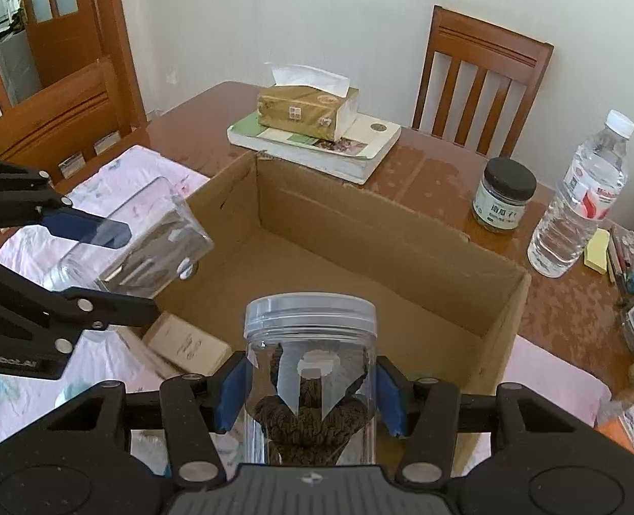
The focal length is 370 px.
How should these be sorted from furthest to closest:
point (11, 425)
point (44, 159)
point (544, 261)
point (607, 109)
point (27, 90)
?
point (27, 90)
point (607, 109)
point (44, 159)
point (544, 261)
point (11, 425)

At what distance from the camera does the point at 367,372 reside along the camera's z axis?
11.3cm

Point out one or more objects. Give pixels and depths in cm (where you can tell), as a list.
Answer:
- small beige carton (186, 347): 31.0 cm
- lidded clear jar (310, 362)

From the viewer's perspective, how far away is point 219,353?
309 mm

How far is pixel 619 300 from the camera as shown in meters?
0.390

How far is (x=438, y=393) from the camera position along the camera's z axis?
0.085 meters

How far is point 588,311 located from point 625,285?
0.336ft

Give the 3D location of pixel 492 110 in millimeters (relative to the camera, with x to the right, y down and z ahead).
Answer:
(552, -470, 1040)

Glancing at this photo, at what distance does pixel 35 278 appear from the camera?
0.382 metres

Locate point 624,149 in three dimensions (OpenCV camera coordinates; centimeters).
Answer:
(32.0, -11.7, 28.5)

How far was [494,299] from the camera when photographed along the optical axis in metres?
0.312

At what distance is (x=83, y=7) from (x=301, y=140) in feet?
6.513

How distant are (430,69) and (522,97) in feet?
0.996

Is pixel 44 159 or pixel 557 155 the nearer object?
pixel 44 159

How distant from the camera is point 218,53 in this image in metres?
1.543

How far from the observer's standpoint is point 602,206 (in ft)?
1.054

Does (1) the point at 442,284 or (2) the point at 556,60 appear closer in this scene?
(1) the point at 442,284

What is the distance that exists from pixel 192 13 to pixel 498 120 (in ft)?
4.644
